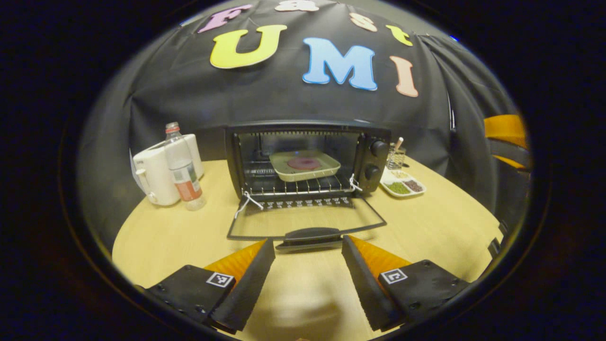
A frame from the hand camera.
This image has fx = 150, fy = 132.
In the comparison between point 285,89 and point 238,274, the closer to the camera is point 238,274.
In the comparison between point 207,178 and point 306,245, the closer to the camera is point 306,245.
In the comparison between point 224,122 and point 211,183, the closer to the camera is point 211,183.
